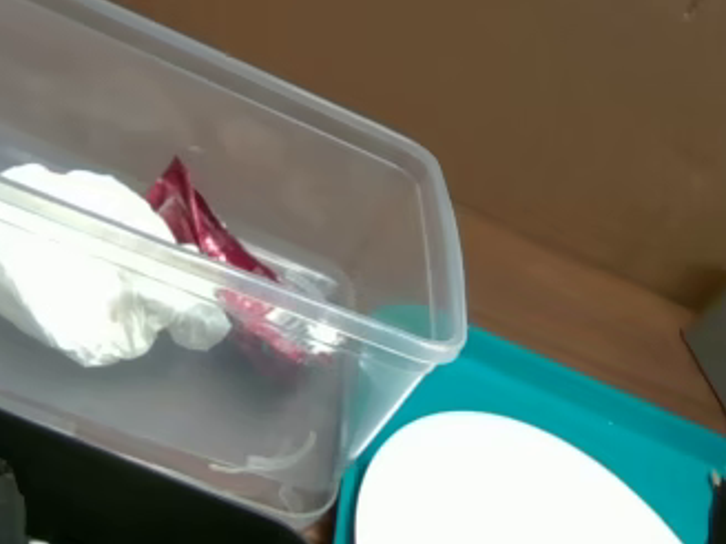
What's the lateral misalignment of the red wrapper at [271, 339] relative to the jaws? 0.033 m to the left
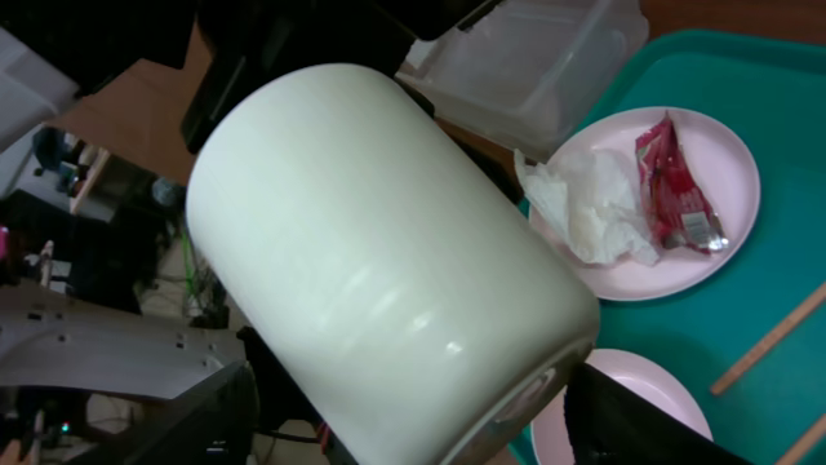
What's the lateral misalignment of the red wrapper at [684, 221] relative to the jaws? 0.226 m to the right
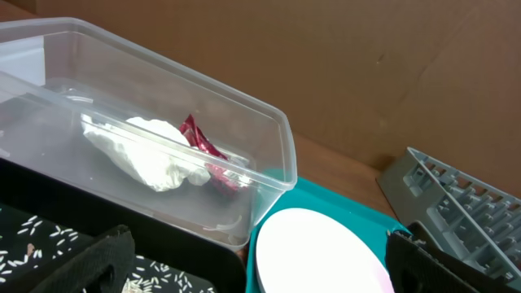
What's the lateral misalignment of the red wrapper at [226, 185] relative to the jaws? 0.032 m to the left
